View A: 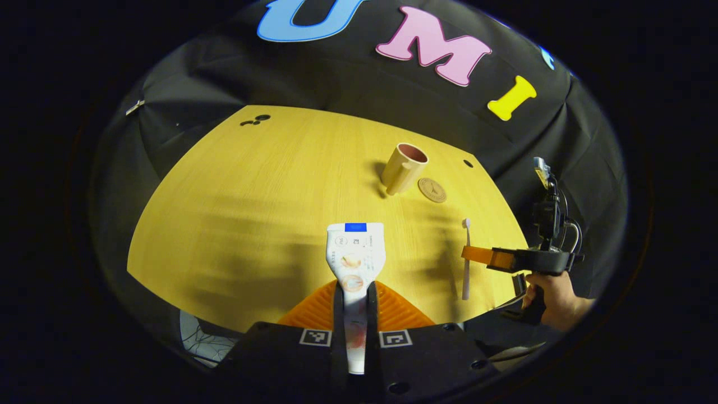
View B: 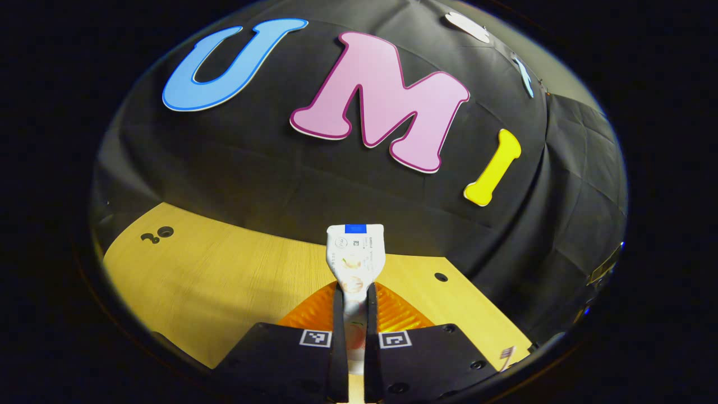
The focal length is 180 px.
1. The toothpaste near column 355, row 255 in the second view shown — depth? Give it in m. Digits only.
0.127
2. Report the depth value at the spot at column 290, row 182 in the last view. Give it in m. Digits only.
0.378
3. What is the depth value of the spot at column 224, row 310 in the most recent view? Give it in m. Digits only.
0.190
